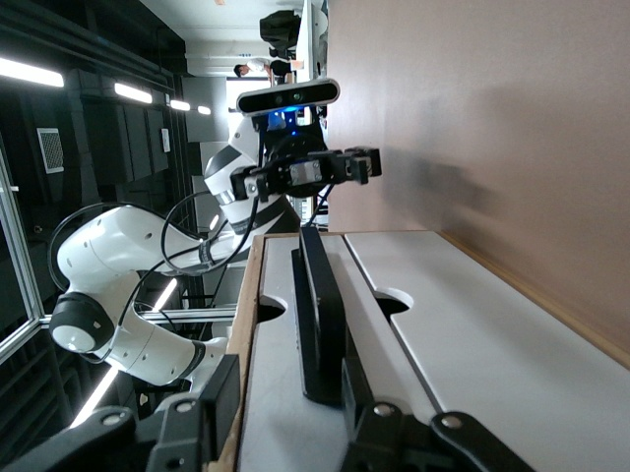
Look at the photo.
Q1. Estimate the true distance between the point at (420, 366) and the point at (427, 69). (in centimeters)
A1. 38.0 cm

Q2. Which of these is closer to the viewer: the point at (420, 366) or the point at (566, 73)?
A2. The point at (420, 366)

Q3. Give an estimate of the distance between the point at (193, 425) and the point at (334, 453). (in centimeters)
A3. 5.5 cm

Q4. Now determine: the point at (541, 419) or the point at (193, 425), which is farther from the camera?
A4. The point at (541, 419)

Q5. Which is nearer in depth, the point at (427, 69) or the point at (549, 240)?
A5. The point at (549, 240)

